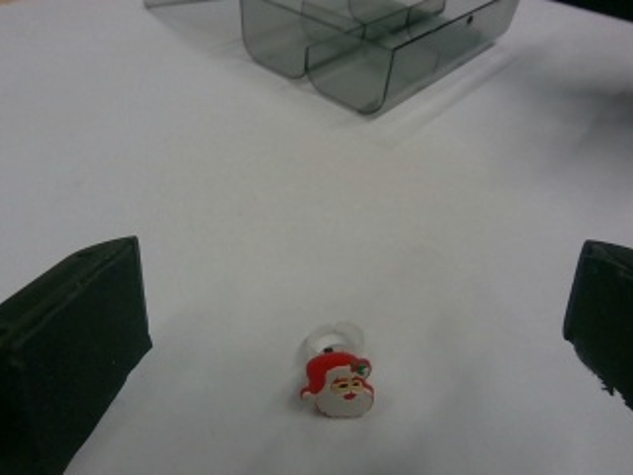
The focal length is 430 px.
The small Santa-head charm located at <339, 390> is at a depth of 132 millimeters.
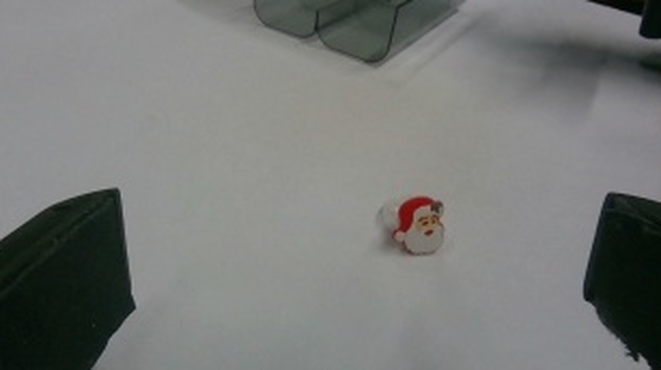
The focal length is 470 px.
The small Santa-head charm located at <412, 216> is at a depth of 194 millimeters.
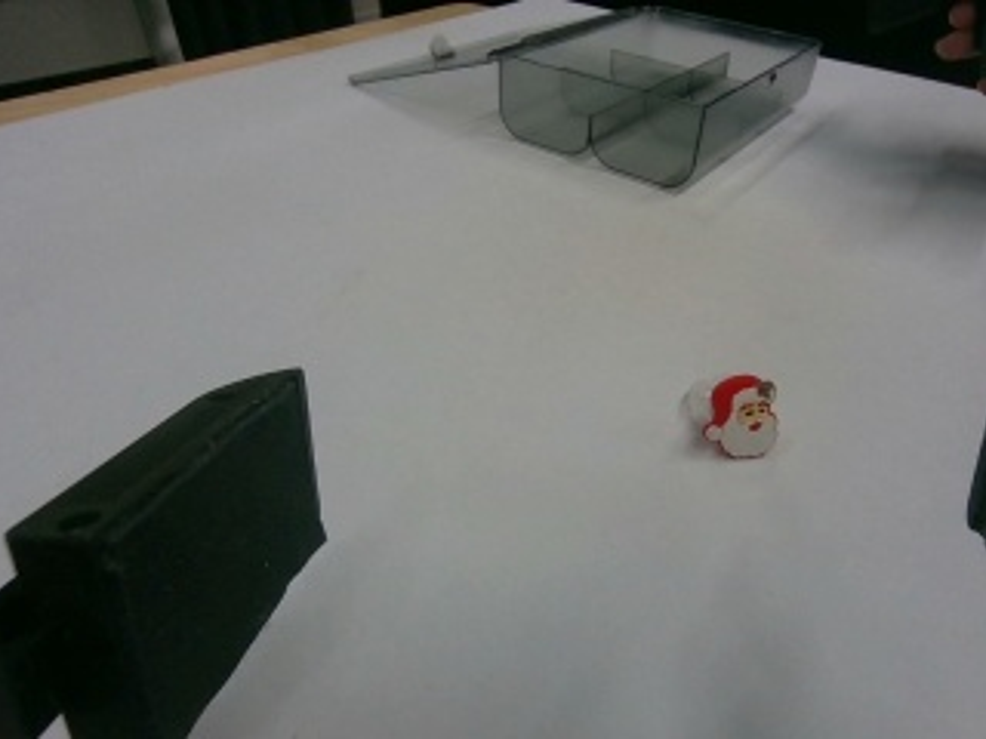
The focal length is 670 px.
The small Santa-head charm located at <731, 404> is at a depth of 194 millimeters.
